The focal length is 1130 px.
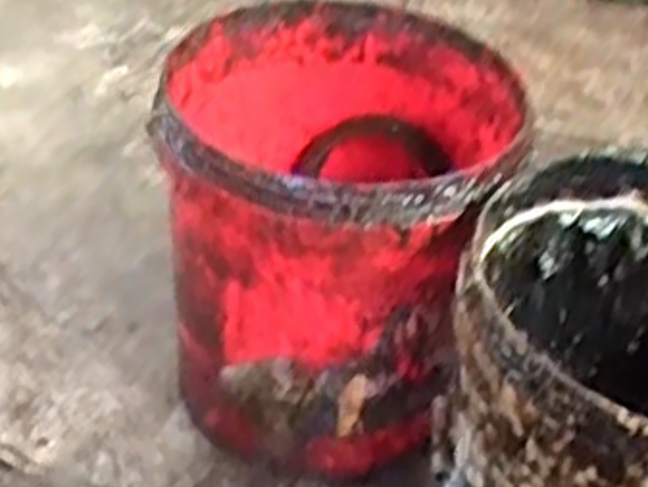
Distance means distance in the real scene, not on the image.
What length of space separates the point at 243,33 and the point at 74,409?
0.380 meters

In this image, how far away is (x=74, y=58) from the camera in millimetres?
1480

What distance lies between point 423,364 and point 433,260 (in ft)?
0.496

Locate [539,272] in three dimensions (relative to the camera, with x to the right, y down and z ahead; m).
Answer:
(0.181, 0.024, 0.946)

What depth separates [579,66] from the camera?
1756 mm

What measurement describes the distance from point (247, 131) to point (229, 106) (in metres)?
0.036

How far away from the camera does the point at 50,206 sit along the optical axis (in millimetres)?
1321

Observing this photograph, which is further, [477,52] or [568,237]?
[477,52]

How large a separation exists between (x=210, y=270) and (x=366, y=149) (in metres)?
0.288

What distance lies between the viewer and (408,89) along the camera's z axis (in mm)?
1114

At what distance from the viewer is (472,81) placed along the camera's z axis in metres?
1.066

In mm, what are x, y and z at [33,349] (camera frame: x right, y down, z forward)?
(-287, 104, 1118)

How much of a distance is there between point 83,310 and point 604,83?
2.988 ft

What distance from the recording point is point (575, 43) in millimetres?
1817

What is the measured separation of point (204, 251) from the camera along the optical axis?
0.903 metres

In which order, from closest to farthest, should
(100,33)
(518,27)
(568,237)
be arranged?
(568,237) < (100,33) < (518,27)

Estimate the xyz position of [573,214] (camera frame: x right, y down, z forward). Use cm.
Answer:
(20.2, -2.3, 91.2)

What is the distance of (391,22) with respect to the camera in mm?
1081

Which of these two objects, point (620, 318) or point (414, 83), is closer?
point (620, 318)

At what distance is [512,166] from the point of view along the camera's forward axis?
886 mm

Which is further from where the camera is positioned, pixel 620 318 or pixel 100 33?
pixel 100 33

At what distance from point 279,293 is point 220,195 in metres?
0.093

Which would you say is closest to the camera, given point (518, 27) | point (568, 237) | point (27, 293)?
point (568, 237)
